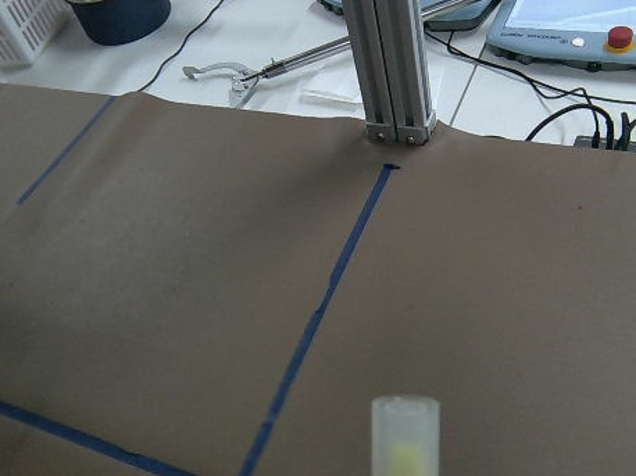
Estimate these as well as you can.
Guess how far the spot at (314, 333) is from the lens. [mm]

536

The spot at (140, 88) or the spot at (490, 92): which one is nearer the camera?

spot at (490, 92)

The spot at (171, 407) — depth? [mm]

522

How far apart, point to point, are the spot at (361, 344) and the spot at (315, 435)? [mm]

82

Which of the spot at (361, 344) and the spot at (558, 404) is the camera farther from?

spot at (361, 344)

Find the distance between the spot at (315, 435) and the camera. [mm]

477

